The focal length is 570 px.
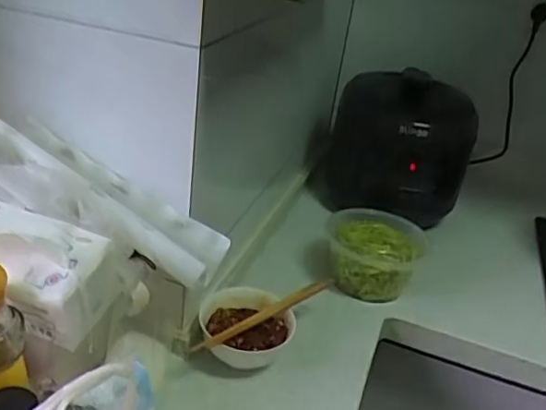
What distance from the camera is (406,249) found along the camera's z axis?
95.0 centimetres

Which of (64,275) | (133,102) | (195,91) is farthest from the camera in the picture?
(133,102)

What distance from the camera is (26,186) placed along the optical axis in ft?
1.91

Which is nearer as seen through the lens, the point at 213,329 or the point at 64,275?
the point at 64,275

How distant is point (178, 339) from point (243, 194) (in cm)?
59.4

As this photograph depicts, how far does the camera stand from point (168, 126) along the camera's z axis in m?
0.69

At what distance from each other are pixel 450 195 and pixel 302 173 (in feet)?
0.98

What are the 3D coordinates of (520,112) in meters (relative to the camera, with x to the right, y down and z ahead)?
(0.524, -0.197, 1.241)

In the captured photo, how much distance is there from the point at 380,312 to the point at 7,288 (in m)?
0.61

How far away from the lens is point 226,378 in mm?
741

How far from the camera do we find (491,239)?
126.5 cm

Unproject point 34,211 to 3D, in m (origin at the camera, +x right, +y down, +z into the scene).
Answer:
(-0.244, 0.006, 0.573)

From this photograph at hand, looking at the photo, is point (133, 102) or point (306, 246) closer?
point (133, 102)

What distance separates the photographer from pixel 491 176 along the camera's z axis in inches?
48.11

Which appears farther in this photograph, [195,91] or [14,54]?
[14,54]

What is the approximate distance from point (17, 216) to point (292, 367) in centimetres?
40.2

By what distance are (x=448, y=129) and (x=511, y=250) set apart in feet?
1.20

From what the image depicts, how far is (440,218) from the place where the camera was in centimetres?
118.2

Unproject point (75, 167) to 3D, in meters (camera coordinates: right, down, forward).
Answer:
(-0.241, -0.045, 0.683)

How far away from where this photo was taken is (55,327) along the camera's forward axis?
0.53m

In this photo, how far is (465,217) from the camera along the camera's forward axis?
121.3 centimetres

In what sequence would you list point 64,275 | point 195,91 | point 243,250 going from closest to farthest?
point 64,275
point 195,91
point 243,250

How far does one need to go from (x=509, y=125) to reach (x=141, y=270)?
924 mm
